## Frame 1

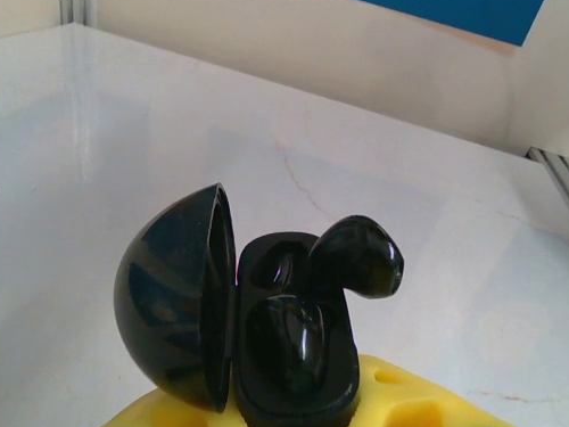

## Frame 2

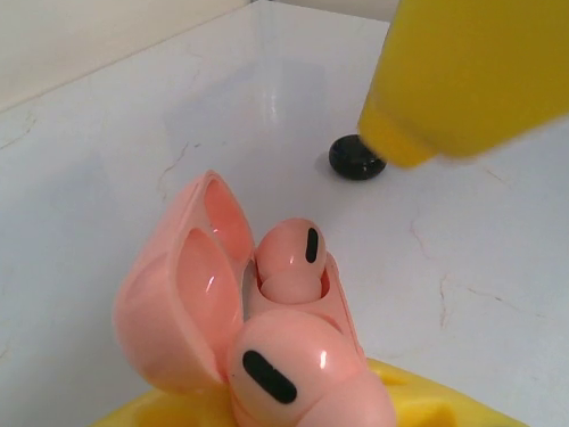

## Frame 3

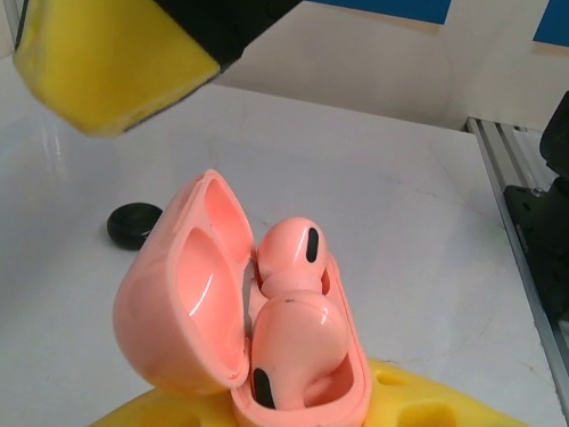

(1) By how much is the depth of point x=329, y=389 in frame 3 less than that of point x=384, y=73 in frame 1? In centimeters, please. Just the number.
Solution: 58.6
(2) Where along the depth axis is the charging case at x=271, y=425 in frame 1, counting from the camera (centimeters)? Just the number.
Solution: 6.6
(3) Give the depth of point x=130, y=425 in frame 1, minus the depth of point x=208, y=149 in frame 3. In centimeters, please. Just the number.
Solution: -45.3
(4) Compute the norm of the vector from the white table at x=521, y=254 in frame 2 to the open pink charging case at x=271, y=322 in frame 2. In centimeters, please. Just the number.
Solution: 29.7
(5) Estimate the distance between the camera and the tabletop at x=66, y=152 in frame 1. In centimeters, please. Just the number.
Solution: 37.1
